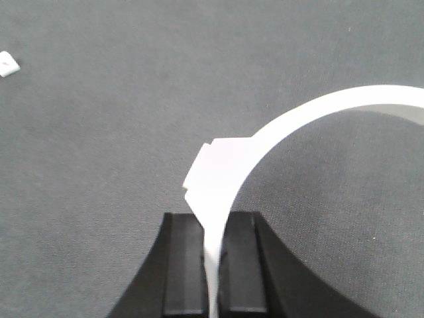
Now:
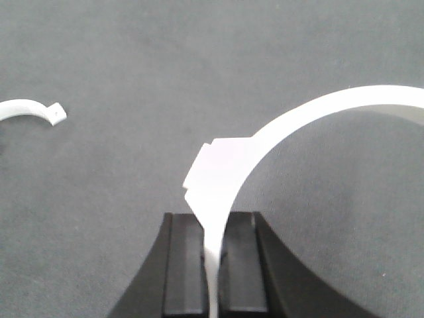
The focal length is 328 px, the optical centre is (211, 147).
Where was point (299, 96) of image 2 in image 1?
[293, 39]
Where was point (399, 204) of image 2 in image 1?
[394, 161]
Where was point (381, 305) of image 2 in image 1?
[367, 267]
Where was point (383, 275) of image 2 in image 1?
[371, 236]
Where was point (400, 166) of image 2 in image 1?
[398, 120]
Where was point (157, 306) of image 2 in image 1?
on the gripper
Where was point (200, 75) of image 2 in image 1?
[181, 12]
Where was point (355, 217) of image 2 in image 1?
[345, 175]
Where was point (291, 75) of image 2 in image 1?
[285, 14]
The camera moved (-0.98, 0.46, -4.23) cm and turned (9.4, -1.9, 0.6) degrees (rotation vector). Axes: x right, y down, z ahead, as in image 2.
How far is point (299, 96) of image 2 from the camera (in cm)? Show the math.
Same point in image 1: (293, 39)
Lens distortion: small
With the camera's turn undone = (293, 39) rotated by (-9.4, 1.9, -0.6) degrees = (300, 95)
Disparity in x = 300 - 299 = 1 px, too small to triangulate
Depth ≈ 51.1 cm
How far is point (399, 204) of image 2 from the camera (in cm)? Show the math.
Same point in image 1: (394, 161)
Lens distortion: small
With the camera's turn undone = (394, 161) rotated by (-9.4, 1.9, -0.6) degrees = (413, 215)
Disparity in x = 413 - 399 = 14 px
Pixels from centre = 413 - 211 = 202 px
Depth = (focal length * move right - pixels from centre * move ahead) / disparity = (328 * (-0.98) - 202 * (-4.23)) / 14 = (-321.44 - (-854.46)) / 14 = 533.02 / 14 = 38.1 cm
